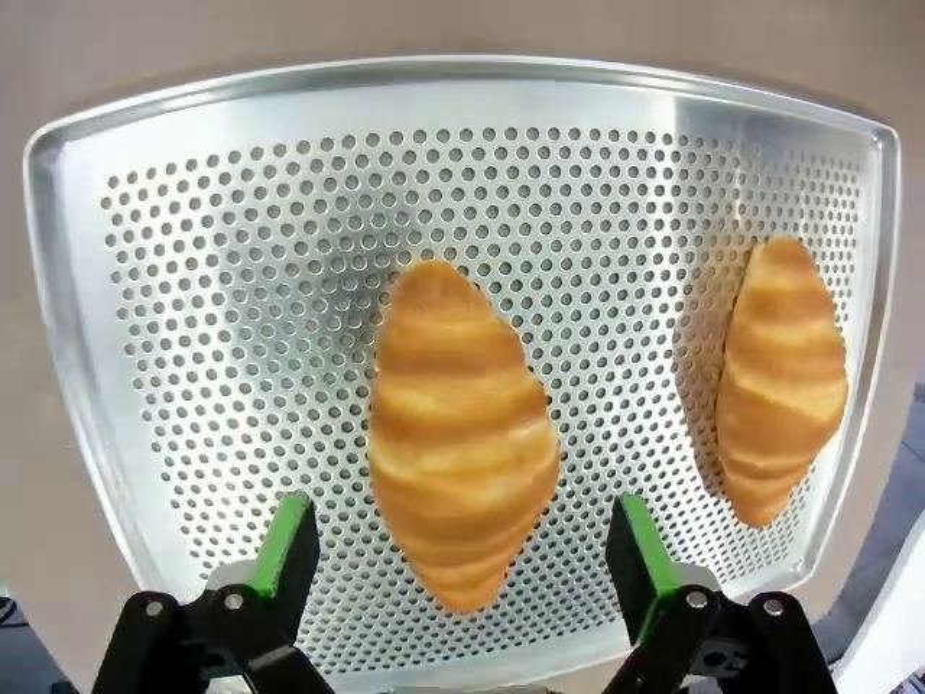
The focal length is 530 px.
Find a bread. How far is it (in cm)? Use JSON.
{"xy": [464, 444], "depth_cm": 16.3}
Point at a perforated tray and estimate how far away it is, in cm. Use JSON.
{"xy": [226, 224], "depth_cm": 16.6}
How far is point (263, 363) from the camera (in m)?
0.184
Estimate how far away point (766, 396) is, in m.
0.192
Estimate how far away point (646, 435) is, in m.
0.229
